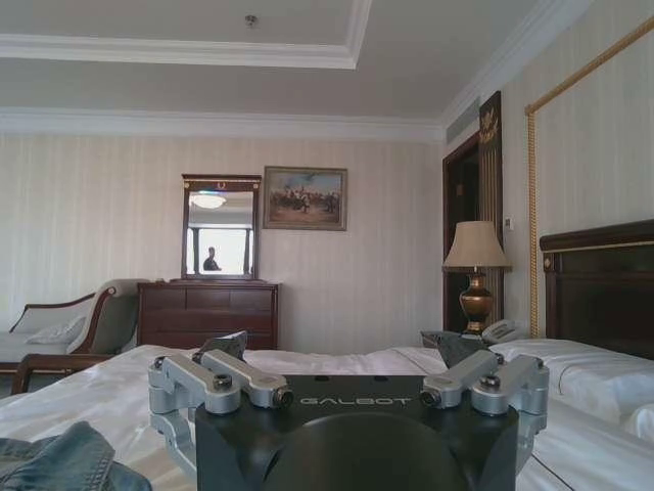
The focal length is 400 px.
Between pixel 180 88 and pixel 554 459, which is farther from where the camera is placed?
pixel 180 88

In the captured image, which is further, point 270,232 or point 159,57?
point 270,232

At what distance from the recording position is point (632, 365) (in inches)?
53.20

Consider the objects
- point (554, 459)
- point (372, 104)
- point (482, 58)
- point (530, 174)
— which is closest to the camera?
point (554, 459)

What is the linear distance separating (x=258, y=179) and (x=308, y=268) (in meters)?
0.976

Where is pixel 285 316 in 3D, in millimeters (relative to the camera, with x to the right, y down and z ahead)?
(-353, 648, 3811)

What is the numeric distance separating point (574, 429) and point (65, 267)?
416.0 centimetres

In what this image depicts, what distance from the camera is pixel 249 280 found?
3764mm

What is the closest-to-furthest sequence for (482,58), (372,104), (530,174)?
(530,174) → (482,58) → (372,104)

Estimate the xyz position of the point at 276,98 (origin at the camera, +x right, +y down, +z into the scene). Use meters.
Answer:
(-0.408, -1.318, 3.511)

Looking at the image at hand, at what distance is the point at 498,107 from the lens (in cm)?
278.5

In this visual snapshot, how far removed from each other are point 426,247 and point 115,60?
3031 mm

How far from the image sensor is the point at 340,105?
3.653 m

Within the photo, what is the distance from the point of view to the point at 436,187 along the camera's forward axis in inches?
155.29

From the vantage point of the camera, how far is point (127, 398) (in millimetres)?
1128

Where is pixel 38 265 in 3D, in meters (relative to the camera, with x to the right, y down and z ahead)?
(-2.677, 0.160, 3.725)

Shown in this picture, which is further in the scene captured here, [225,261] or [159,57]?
[225,261]

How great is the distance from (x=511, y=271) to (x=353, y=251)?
160.2cm

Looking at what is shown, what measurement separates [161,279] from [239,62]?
2.039 m

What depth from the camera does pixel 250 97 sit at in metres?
3.490

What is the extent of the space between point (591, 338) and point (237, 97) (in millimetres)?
3115

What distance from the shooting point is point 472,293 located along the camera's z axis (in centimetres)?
256.0

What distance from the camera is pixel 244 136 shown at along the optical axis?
3898 mm
